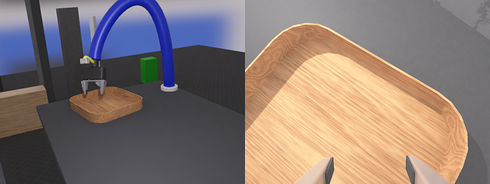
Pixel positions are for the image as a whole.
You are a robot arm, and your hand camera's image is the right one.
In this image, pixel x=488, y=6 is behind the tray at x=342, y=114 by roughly 0.172 m.
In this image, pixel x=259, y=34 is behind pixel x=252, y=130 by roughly 0.044 m.
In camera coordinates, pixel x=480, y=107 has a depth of 0.198 m.
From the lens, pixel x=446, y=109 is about 0.175 m away.
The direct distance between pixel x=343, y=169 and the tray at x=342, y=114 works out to 0.073 m.
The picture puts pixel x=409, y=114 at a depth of 0.199 m.
